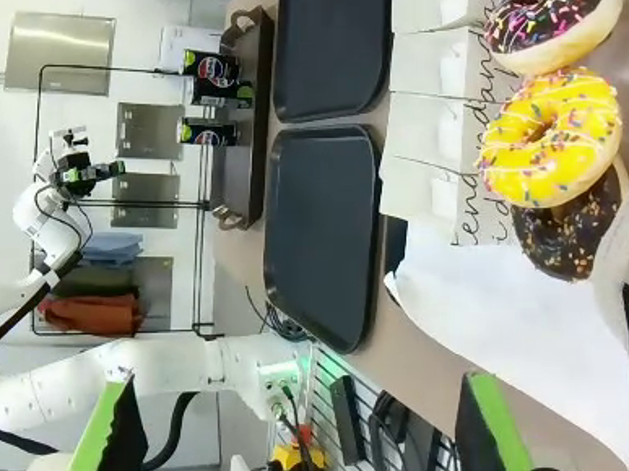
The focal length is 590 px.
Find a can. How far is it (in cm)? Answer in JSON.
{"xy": [192, 130], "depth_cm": 103.6}
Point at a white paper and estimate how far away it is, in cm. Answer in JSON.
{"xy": [550, 337], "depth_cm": 35.7}
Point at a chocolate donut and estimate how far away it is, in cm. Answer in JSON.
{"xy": [561, 13], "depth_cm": 27.9}
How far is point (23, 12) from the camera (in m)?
4.144
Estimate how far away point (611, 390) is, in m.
0.288
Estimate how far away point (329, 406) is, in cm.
102.3
